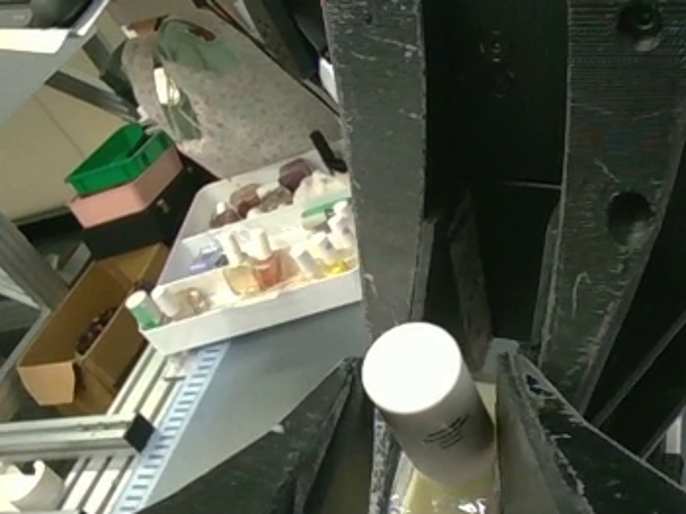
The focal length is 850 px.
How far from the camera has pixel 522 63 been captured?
16.4 cm

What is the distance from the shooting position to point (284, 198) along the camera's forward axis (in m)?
1.03

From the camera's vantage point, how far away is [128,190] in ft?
7.99

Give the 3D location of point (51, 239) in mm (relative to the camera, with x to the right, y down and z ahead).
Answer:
(-986, -60, 3017)

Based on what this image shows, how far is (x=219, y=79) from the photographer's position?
0.97 meters

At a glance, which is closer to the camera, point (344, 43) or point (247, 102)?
point (344, 43)

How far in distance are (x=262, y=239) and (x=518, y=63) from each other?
73.6cm

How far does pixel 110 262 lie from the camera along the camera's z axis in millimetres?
2576

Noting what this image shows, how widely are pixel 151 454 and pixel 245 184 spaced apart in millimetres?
387

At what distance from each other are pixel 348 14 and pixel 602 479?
105mm

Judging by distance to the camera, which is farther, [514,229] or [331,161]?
[331,161]

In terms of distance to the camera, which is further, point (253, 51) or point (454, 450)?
point (253, 51)

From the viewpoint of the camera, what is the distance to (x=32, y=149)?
315.2 centimetres

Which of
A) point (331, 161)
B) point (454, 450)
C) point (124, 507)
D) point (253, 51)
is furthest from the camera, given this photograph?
point (331, 161)

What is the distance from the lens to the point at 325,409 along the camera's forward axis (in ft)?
0.36

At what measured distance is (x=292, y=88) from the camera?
960 mm

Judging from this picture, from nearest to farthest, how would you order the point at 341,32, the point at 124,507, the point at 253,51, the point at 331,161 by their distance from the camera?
the point at 341,32 → the point at 124,507 → the point at 253,51 → the point at 331,161

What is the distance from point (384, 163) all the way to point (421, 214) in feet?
0.04

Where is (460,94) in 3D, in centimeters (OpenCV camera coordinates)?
(2.5, -3.4, 17.4)

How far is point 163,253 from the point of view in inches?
97.86

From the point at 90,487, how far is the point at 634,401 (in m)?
0.74

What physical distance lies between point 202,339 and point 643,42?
2.623ft

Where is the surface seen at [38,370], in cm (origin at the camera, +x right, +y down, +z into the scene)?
(-78.1, 29.4, 227.9)
